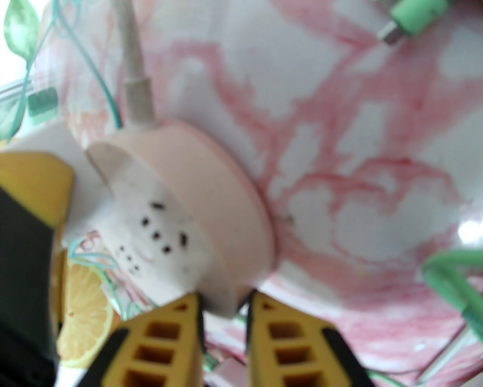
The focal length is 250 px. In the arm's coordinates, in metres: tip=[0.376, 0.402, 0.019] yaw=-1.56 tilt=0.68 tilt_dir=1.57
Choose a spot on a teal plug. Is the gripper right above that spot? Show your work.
Teal plug: pixel (42, 104)
Spot straight below the gripper: (232, 308)
Gap right in the picture ≈ -0.284 m
Gap up in the picture ≈ 0.068 m
Picture right, in the arm's axes = (cos(yaw), sin(yaw)) = (cos(-1.56), sin(-1.56)) = (0.011, -1.000)
Picture up, in the arm's axes = (-sin(yaw), cos(yaw)) = (1.000, 0.011)
Move = gap right * picture right + gap up * picture up = -0.284 * (0.011, -1.000) + 0.068 * (1.000, 0.011) = (0.065, 0.285) m
Goal = tip + move = (0.376, 0.402) + (0.065, 0.285) = (0.441, 0.687) m
Distance to move = sqrt(0.065^2 + 0.285^2) = 0.292 m
Lined up (within 0.02 m)? 0.292 >= 0.02, so no
